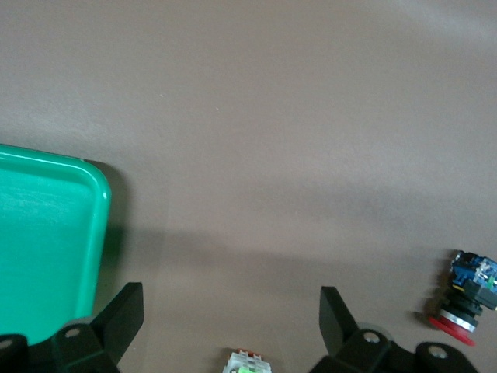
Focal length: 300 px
can u tell if the red button seen at (466, 298) is left or right of gripper Right
How should the TCP move, along its own three axes, to reach the green button seen at (247, 362) in centimeters? Right 0.7 cm, down 9.8 cm, forward 9.1 cm
what's the forward distance to the red button seen at (466, 298) from the fingertips along the tool axis
Use centimeters. ~10.1 cm
